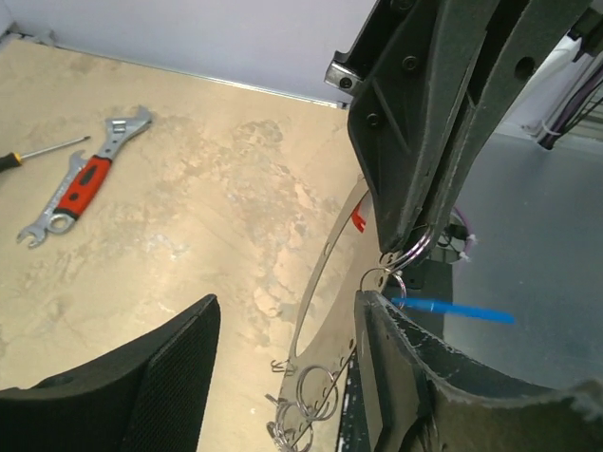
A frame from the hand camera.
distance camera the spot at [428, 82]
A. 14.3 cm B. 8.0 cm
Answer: A
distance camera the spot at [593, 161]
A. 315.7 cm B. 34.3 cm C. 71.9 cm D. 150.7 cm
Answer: C
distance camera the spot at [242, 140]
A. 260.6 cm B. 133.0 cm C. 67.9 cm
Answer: C
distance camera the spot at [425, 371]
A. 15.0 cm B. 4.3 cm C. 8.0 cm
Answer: C
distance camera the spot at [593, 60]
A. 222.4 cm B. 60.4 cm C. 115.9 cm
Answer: B
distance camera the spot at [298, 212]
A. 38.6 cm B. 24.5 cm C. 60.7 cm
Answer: C
